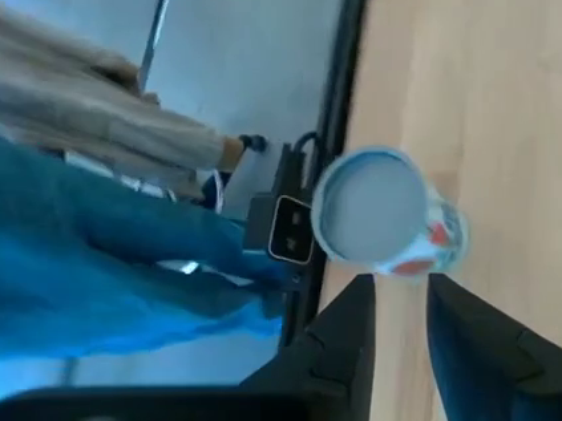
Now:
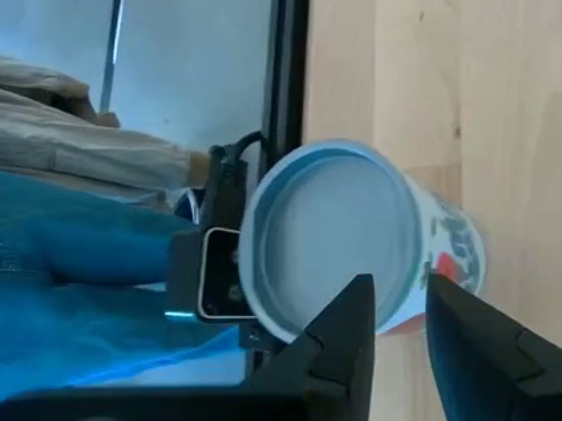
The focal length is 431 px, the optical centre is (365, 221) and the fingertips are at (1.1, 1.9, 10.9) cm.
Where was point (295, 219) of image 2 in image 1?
[347, 200]
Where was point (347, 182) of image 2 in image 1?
[386, 174]
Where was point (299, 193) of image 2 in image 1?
[351, 181]
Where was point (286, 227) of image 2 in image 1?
[340, 205]
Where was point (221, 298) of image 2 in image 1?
[282, 245]
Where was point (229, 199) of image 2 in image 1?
[293, 178]
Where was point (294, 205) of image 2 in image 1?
[347, 189]
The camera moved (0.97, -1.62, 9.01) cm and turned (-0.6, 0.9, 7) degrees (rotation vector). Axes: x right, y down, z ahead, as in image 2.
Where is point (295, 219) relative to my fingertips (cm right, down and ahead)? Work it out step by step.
In image 1: (347, 200)
Lens distortion: small
Corrected for the turn = (347, 200) rotated by (0.6, -0.9, -7) degrees = (338, 198)
Shift in x = 338 - 295 = 43 px
Pixels from centre = 338 - 365 = -27 px
Depth = (focal length · move right - pixels from centre · move ahead) / shift = (431 · 0.97 - (-27) · 9.01) / 43 = (418.07 - (-243.27)) / 43 = 661.34 / 43 = 15.4 cm
Right of the camera = (x - centre x) · depth / focal length = (295 - 365) · 15.4 / 431 = -2.5 cm
Down from the camera = (y - centre y) · depth / focal length = (219 - 221) · 15.4 / 431 = -0.1 cm
Offset = (right, down, depth) - fingertips = (-2.5, -0.1, 15.4) - (1.1, 1.9, 10.9) = (-3.6, -2.0, 4.5) cm
Between the fingers? no
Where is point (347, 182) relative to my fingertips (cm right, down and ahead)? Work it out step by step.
In image 1: (386, 174)
Lens distortion: small
Corrected for the turn = (386, 174) rotated by (0.6, -0.9, -7) degrees = (373, 168)
Shift in x = 373 - 347 = 26 px
Pixels from centre = 373 - 365 = 8 px
Depth = (focal length · move right - pixels from centre · move ahead) / shift = (431 · 0.97 - 8 · 9.01) / 26 = (418.07 - 72.08) / 26 = 345.99 / 26 = 13.3 cm
Right of the camera = (x - centre x) · depth / focal length = (347 - 365) · 13.3 / 431 = -0.6 cm
Down from the camera = (y - centre y) · depth / focal length = (182 - 221) · 13.3 / 431 = -1.2 cm
Offset = (right, down, depth) - fingertips = (-0.6, -1.2, 13.3) - (1.1, 1.9, 10.9) = (-1.7, -3.1, 2.4) cm
Between the fingers? no
